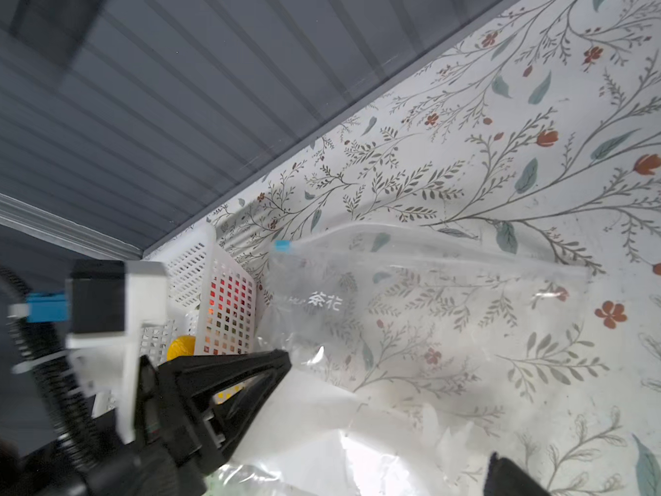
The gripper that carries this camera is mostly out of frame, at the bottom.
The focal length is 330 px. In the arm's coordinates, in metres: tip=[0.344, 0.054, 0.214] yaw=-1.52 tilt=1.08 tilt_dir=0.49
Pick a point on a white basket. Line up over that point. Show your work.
White basket: pixel (212, 290)
Spot straight below the gripper: (500, 465)
Offset right in the picture ≈ -0.260 m
Offset up in the picture ≈ 0.173 m
Picture right, in the arm's axes = (cos(yaw), sin(yaw)) = (cos(-1.52), sin(-1.52)) = (0.051, -0.999)
Picture up, in the arm's axes = (-sin(yaw), cos(yaw)) = (0.999, 0.051)
Move = offset right × picture right + offset up × picture up = -0.260 × (0.051, -0.999) + 0.173 × (0.999, 0.051) = (0.160, 0.269) m
New position = tip + move = (0.344, 0.054) + (0.160, 0.269) = (0.504, 0.323) m
Distance to move = √(0.160² + 0.269²) = 0.313 m
Lined up already (within 0.02 m)? 0.313 ≥ 0.02, so no
